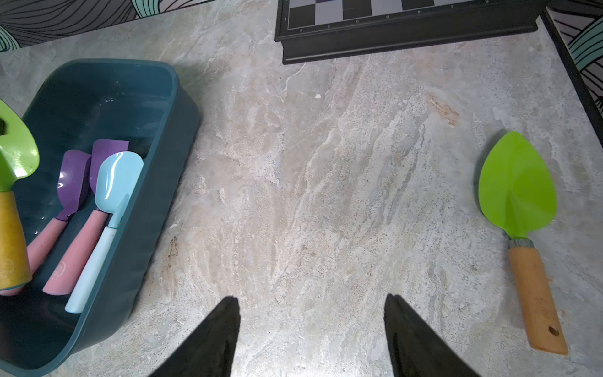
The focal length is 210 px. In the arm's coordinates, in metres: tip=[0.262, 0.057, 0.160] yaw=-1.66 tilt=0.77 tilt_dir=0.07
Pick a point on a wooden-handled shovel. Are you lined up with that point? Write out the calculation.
Wooden-handled shovel: pixel (517, 192)
Where the gripper would land if lowered straight down: (326, 277)
Gap right in the picture ≈ 0.204 m
Gap up in the picture ≈ 0.083 m
Picture right, in the arm's axes = (cos(yaw), sin(yaw)) = (cos(-1.66), sin(-1.66)) = (-0.089, -0.996)
Picture up, in the arm's axes = (-sin(yaw), cos(yaw)) = (0.996, -0.089)
Move = gap right × picture right + gap up × picture up = 0.204 × (-0.089, -0.996) + 0.083 × (0.996, -0.089) = (0.065, -0.211) m
Target = tip + move = (0.262, 0.057) + (0.065, -0.211) = (0.327, -0.154) m
Distance to move = √(0.065² + (-0.211)²) = 0.221 m
Lined up (within 0.02 m)? 0.221 ≥ 0.02, so no
